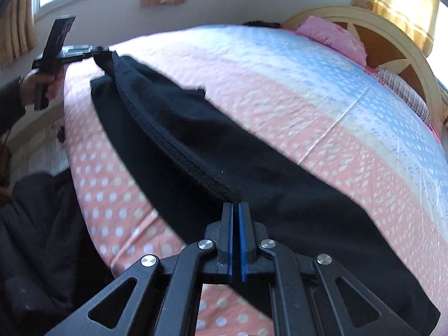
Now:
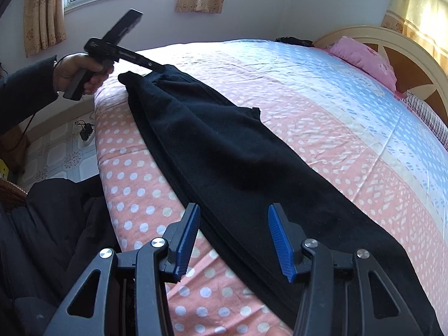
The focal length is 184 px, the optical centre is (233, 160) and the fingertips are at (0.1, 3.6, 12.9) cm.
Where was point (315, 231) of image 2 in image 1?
[254, 183]
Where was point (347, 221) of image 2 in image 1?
[291, 178]
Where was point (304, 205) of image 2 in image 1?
[240, 159]
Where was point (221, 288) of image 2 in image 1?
[161, 245]
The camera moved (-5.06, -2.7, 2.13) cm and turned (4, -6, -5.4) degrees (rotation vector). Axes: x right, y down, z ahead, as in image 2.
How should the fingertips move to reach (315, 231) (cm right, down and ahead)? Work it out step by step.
Same point in image 1: (254, 183)
Lens distortion: too large to triangulate
Depth by eye ≈ 16.6 cm
Right of the camera ≈ 8.5 cm
Down from the camera ≈ 7.4 cm
From the fingertips = (right, down, depth) − fingertips = (8.5, 7.4, 16.6) − (0.1, 3.6, 12.9) = (8.4, 3.8, 3.7) cm
Would the fingertips close on that exact spot? no
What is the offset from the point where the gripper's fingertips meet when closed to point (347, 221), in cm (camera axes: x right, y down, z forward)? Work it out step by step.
Same point in image 1: (291, 178)
Lens distortion: too large to triangulate
Depth by eye ≈ 17.7 cm
Right of the camera ≈ 13.3 cm
Down from the camera ≈ 7.1 cm
From the fingertips = (right, down, depth) − fingertips = (13.3, 7.1, 17.7) − (0.1, 3.6, 12.9) = (13.2, 3.5, 4.8) cm
Would the fingertips close on that exact spot? no
